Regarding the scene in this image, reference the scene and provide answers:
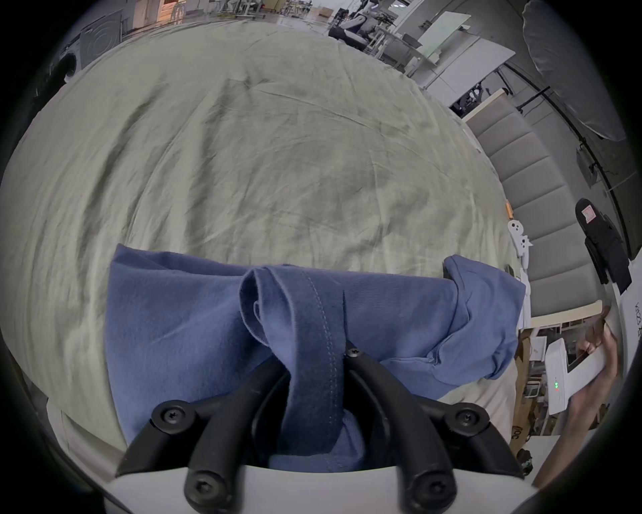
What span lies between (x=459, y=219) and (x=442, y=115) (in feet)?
1.951

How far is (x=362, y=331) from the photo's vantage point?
12.4 cm

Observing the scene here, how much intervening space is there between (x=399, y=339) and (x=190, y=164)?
0.221 metres

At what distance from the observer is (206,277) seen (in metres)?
0.101

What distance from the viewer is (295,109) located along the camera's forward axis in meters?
0.179

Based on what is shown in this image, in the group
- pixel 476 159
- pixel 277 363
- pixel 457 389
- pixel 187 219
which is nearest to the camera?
pixel 277 363

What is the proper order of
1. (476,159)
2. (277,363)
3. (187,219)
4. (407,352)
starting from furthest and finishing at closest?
(476,159) > (407,352) > (187,219) > (277,363)

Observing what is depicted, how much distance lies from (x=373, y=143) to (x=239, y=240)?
20.7 centimetres

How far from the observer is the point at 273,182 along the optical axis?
0.469 ft

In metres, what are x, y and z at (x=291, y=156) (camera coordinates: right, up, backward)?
(-0.027, 0.092, -0.157)

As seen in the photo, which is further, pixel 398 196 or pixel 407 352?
pixel 398 196

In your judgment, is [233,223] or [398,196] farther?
[398,196]

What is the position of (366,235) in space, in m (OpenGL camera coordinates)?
(0.041, 0.020, -0.166)

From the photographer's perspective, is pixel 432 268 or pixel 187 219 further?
pixel 432 268

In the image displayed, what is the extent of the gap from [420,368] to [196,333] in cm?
18.0

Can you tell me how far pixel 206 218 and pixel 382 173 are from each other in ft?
0.615

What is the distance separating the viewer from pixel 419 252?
191 mm

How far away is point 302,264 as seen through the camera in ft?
0.445

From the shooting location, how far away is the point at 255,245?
125 millimetres

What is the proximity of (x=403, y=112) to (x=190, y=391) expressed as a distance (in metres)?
0.526

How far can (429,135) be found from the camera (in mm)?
324

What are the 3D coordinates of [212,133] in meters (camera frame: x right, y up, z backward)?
(-0.099, 0.113, -0.131)

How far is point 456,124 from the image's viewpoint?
570 millimetres
